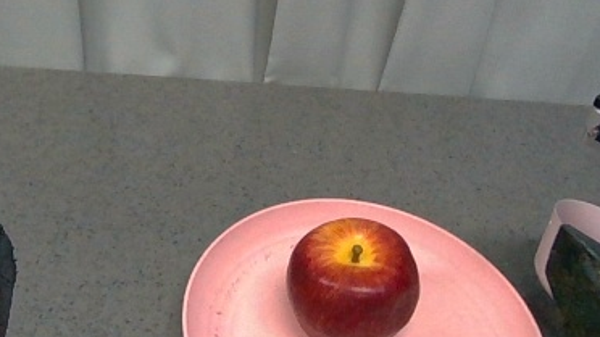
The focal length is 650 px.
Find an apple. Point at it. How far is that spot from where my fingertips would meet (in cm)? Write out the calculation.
Where the fingertips would meet: at (280, 245), depth ≈ 10.2 cm
Apple: at (354, 281), depth ≈ 37.2 cm
Ahead = object depth - fingertip depth = 37.2 - 10.2 = 27.0 cm
Right of the fingertips ≈ 7.0 cm
Down from the fingertips ≈ 7.0 cm
Total distance = √(ahead² + right² + down²) = √(27.0² + 7.0² + 7.0²) = 28.8 cm
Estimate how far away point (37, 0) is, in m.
0.673
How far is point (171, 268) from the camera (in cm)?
47.0
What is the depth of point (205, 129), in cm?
62.7
